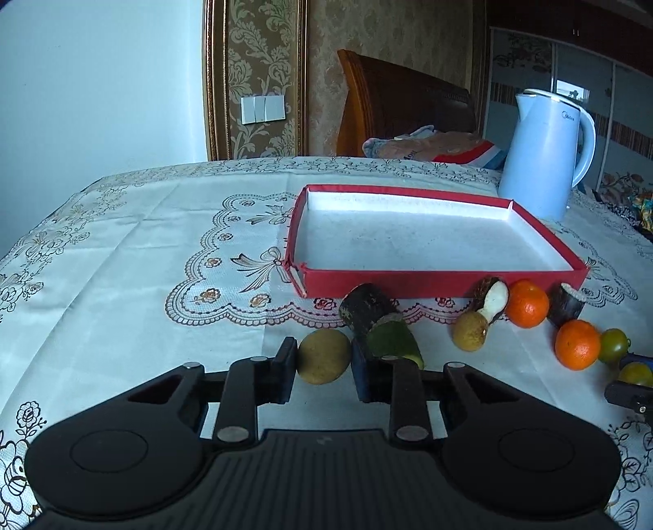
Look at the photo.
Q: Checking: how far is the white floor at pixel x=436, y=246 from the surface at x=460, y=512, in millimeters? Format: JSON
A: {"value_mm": 318}
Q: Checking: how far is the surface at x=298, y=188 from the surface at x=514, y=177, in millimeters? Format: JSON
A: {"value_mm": 391}
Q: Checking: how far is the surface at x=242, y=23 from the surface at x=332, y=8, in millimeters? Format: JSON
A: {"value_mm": 502}
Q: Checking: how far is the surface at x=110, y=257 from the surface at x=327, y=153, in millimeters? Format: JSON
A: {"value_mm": 1135}
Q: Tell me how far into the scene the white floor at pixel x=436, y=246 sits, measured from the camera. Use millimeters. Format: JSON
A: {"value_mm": 328}
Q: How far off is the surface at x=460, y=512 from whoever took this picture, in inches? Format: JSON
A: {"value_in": 1.4}
